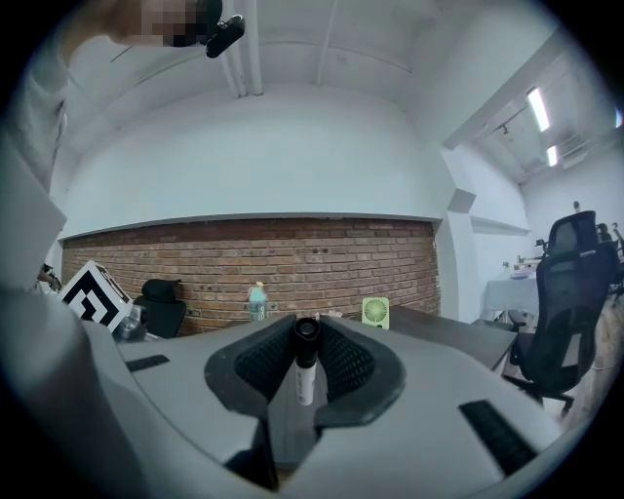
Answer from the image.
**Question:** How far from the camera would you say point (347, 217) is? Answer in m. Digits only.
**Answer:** 1.064

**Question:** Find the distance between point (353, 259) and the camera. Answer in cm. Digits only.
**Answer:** 101.7

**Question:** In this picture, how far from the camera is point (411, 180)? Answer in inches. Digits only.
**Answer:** 41.5

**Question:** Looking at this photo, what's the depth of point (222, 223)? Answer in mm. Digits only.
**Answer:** 957

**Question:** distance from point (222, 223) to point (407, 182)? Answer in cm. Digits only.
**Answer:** 147.7

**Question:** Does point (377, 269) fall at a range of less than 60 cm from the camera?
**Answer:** no

